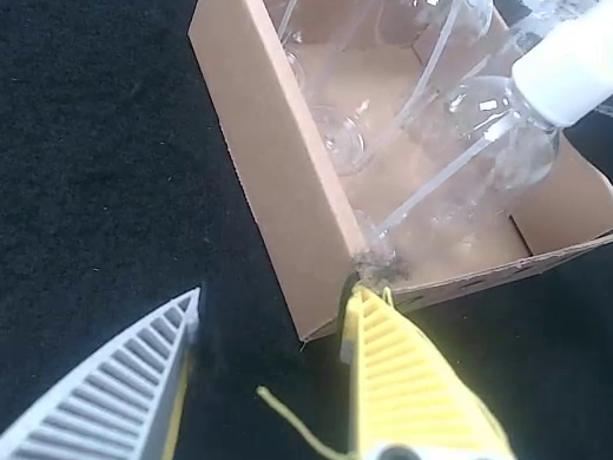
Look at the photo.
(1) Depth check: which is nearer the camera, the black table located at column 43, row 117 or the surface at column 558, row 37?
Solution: The surface at column 558, row 37.
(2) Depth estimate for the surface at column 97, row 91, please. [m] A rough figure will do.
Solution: Approximately 0.23 m.
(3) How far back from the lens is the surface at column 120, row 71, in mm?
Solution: Estimated at 237 mm.
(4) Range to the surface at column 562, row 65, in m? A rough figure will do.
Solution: The depth is 0.14 m.
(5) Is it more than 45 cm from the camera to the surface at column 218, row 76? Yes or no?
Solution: No
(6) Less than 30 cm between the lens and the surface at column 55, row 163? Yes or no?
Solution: Yes
